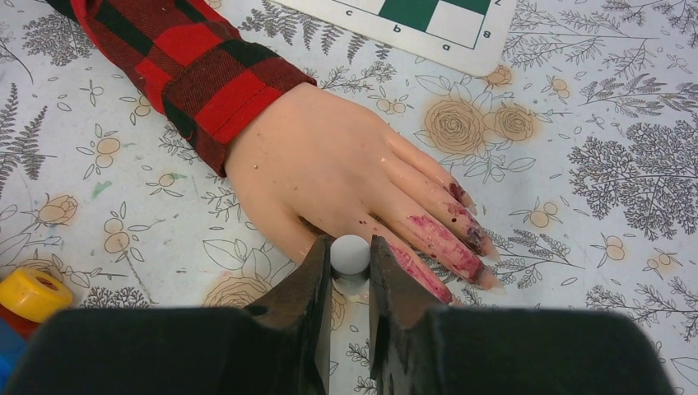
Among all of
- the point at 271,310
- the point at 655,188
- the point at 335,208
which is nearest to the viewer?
the point at 271,310

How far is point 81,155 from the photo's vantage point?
0.206 m

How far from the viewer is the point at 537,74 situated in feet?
0.832

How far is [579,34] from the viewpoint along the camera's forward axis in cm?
27.1

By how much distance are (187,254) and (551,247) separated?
206mm

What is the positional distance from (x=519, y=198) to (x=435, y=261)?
0.069 metres

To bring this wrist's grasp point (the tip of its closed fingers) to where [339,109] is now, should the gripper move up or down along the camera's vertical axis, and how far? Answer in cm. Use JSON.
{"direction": "up", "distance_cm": 6.6}

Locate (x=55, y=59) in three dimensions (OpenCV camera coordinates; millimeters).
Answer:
(-193, -92, 228)

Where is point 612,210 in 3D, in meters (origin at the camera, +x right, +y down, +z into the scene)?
(0.162, 0.005, 0.220)

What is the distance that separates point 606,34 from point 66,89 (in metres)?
0.385

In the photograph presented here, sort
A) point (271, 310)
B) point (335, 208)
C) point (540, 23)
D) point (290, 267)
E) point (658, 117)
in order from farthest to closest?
point (540, 23) → point (658, 117) → point (290, 267) → point (335, 208) → point (271, 310)

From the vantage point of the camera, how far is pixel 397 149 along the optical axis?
0.188 m

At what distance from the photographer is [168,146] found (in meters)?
0.213

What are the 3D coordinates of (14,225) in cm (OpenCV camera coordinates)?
(-18.2, 1.3, 19.0)

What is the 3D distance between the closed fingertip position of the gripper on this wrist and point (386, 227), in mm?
33

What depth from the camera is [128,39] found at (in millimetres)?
177

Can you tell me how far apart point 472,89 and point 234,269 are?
193 millimetres

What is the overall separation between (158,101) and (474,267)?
182 mm

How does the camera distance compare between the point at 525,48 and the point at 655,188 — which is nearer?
the point at 655,188

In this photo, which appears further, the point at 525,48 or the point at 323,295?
the point at 525,48

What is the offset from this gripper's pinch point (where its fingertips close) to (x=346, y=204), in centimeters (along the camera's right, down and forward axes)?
(-0.2, -1.7, 2.1)

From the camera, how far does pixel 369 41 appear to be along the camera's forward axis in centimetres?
25.3

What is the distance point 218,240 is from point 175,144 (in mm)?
68

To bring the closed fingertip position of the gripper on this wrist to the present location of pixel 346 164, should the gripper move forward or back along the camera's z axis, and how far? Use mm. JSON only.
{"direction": "forward", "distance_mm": 23}

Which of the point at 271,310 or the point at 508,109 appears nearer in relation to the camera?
the point at 271,310

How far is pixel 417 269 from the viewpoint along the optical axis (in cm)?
17.4

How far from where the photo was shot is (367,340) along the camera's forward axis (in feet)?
0.599
